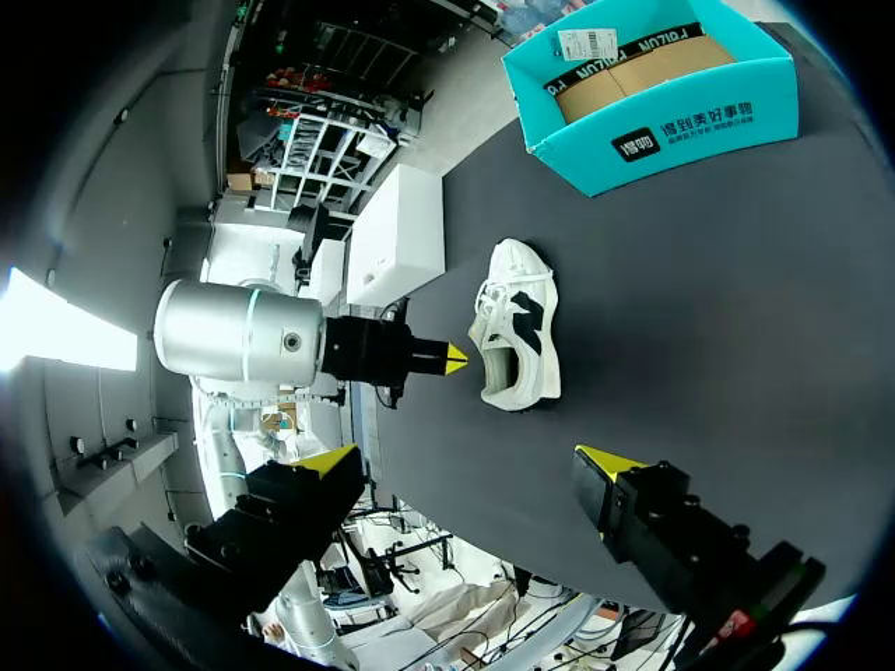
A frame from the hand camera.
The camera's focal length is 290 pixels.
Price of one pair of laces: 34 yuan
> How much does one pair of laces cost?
One pair of laces costs 34 yuan.
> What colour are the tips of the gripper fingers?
Yellow
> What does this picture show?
A robot's gripper and a second robot arm reach over a dark table holding a shoe and an open box, with a cluttered workspace behind.
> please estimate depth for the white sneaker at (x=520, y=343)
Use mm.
417 mm
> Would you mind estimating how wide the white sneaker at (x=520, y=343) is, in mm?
129 mm
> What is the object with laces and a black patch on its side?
A sneaker
